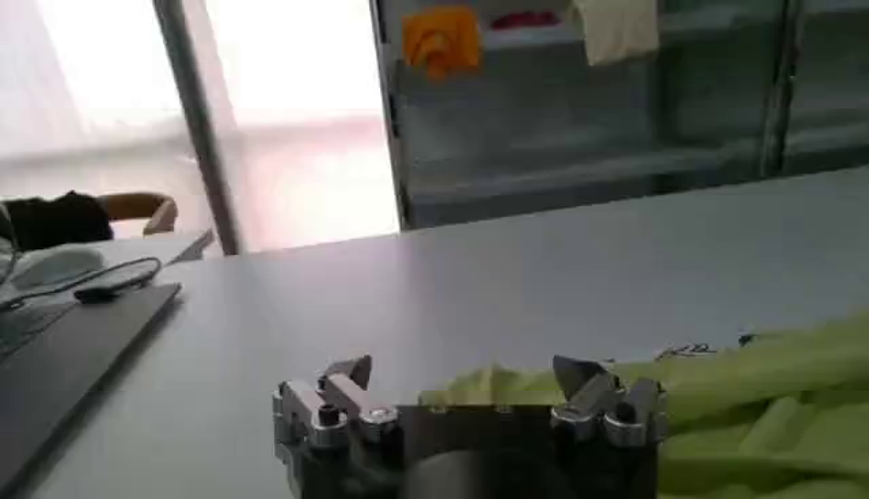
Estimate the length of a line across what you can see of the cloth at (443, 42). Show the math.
Physical size ≈ 17.6 cm
Edges: (403, 44), (478, 41)
Size in the image = √((478 - 403)² + (44 - 41)²) = 75 px
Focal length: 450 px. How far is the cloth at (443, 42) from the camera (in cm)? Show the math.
Depth = focal length · physical size / size in the image = 450 · 17.6 / 75 = 105.6 cm
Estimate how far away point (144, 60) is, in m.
1.54
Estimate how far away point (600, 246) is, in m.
0.51
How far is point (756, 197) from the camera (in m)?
0.61
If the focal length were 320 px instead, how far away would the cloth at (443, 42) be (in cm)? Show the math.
Depth = focal length · physical size / size in the image = 320 · 17.6 / 75 = 75.1 cm
